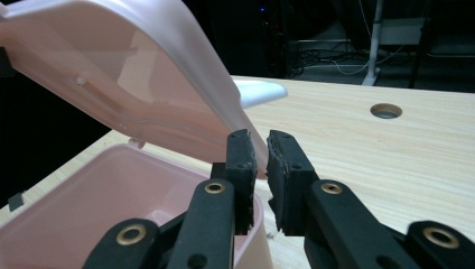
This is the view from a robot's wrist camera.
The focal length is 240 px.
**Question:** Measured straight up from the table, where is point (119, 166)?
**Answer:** Its height is 10.5 cm.

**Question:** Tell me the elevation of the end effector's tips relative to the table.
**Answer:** I'd estimate 20.5 cm.

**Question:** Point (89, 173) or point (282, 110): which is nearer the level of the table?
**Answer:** Point (282, 110) is lower.

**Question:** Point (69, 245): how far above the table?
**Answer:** It's 6.5 cm up.

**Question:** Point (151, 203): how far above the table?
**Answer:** Its height is 2.8 cm.

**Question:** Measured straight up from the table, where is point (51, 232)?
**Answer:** It's 9.3 cm up.

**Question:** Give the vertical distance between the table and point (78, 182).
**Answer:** It's 11.8 cm up.

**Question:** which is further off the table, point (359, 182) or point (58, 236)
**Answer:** Point (58, 236) is higher.

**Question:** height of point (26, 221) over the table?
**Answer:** Its height is 11.8 cm.

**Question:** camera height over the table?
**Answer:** The camera is at 27.9 cm.

